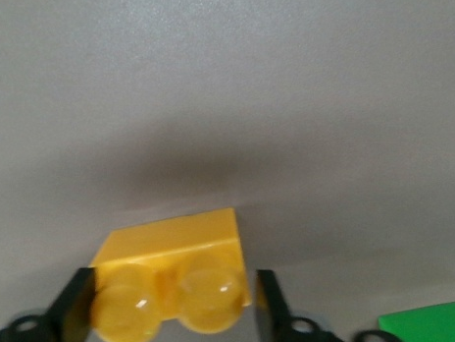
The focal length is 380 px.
The yellow block is roughly 5.6 centimetres across.
The yellow block sits 14.8 centimetres from the camera.
